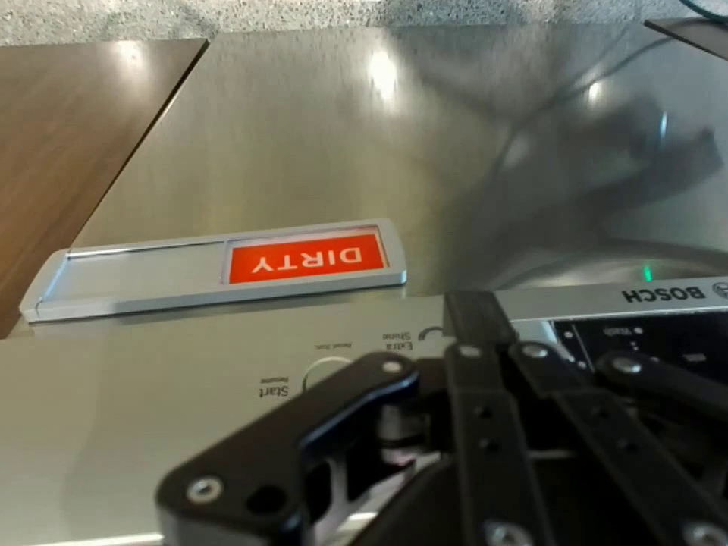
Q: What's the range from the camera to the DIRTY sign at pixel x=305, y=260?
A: 0.278 metres
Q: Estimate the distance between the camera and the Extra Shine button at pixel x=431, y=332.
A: 0.223 metres
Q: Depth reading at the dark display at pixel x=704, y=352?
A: 0.215 metres
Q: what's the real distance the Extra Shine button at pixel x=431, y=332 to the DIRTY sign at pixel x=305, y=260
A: 0.084 metres
